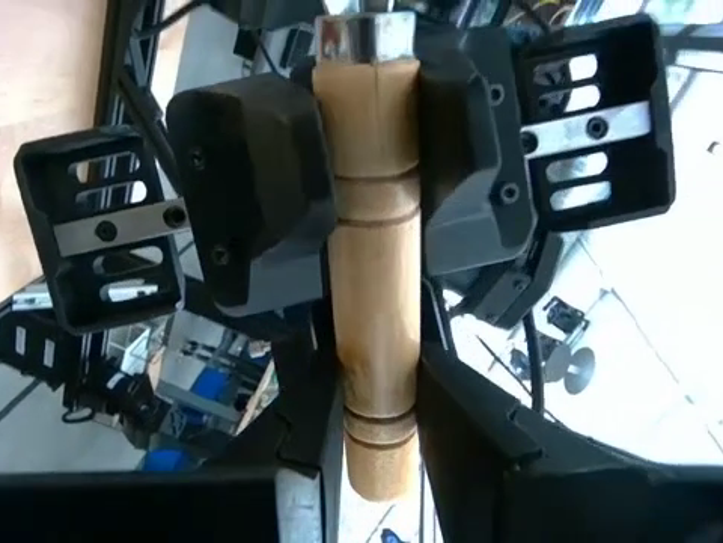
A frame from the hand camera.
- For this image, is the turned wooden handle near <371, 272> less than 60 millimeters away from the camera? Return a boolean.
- false
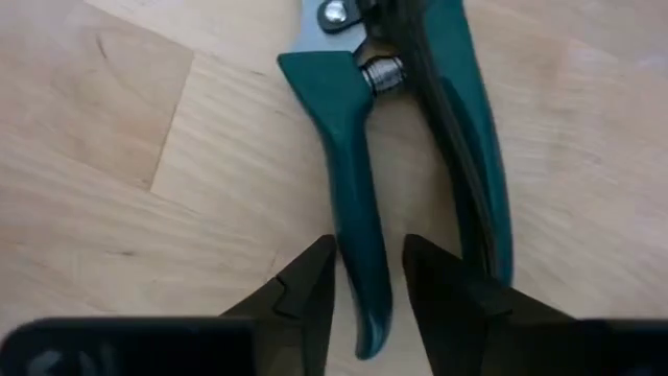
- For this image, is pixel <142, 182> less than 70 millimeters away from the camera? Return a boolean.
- false
